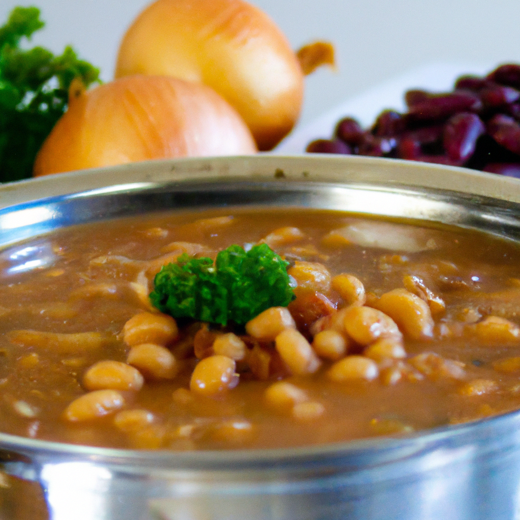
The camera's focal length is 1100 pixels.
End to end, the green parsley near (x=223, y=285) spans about 3.1 centimetres.
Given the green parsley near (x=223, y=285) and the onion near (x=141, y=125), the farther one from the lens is the onion.
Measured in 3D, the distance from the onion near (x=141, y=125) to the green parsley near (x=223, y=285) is 10.7 centimetres.
